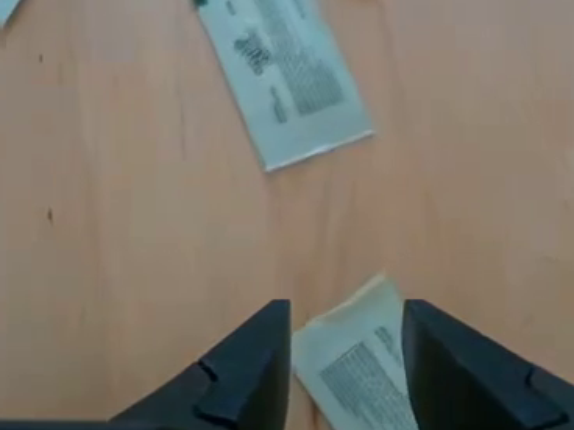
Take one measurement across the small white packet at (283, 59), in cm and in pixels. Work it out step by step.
Real size ≈ 3.4 cm
Edge pixels: (229, 83), (333, 39)
Apparent size = √((333 - 229)² + (83 - 39)²) = 113 px
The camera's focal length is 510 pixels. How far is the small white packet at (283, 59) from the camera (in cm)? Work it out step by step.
Depth = focal length · real size / apparent size = 510 · 3.4 / 113 = 15.3 cm
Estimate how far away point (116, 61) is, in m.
0.14
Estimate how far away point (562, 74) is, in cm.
15.7
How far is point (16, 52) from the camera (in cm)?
14.1
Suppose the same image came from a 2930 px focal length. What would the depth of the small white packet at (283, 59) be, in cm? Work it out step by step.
Depth = focal length · real size / apparent size = 2930 · 3.4 / 113 = 88.2 cm
